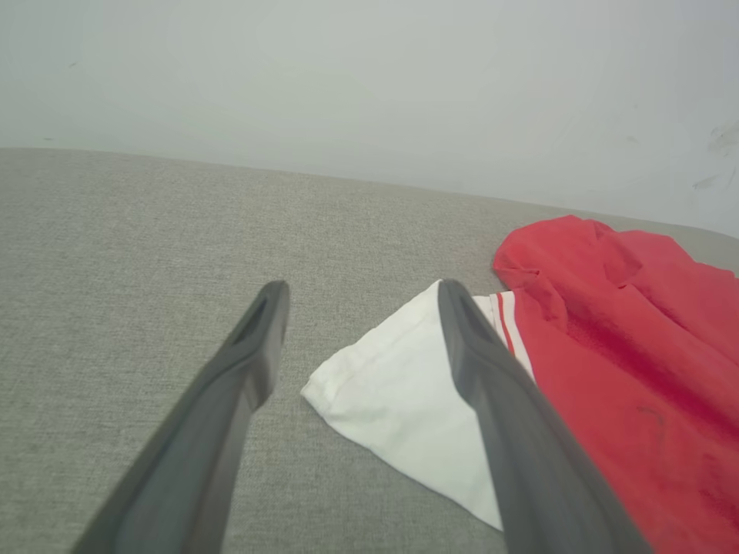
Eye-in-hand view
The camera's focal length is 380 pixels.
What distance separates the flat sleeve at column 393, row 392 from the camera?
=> That's 21.2 centimeters.
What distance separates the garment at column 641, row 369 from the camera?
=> That's 23.4 centimeters.
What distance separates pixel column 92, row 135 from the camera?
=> That's 53.6 centimeters.
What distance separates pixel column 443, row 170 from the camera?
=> That's 61.6 centimeters.
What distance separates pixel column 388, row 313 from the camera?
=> That's 26.1 centimeters.
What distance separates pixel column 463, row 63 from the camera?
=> That's 51.4 centimeters.
